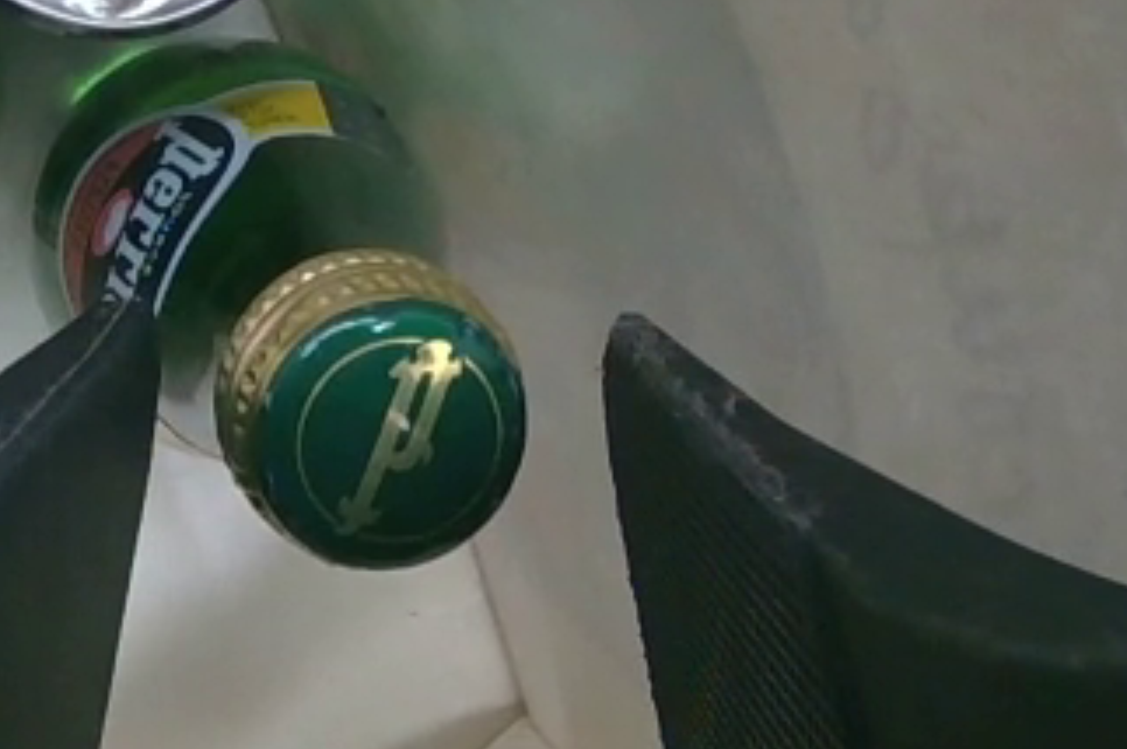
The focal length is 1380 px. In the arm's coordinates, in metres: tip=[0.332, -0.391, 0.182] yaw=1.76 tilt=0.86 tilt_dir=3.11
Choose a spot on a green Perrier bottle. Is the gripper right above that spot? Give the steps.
Green Perrier bottle: at (236, 187)
Where the gripper would land: (369, 339)
Gap right in the image ≈ -0.011 m
Gap up in the image ≈ 0.014 m
Image right, in the arm's axes = (cos(yaw), sin(yaw)) = (cos(1.76), sin(1.76)) = (-0.188, 0.982)
Image up, in the arm's axes = (-sin(yaw), cos(yaw)) = (-0.982, -0.188)
Move = gap right × image right + gap up × image up = -0.011 × (-0.188, 0.982) + 0.014 × (-0.982, -0.188) = (-0.012, -0.013) m
New position = tip + move = (0.332, -0.391) + (-0.012, -0.013) = (0.320, -0.404) m
Length of the move = √((-0.012)² + (-0.013)²) = 0.018 m
Lined up (within 0.02 m)? 0.018 < 0.02, so yes
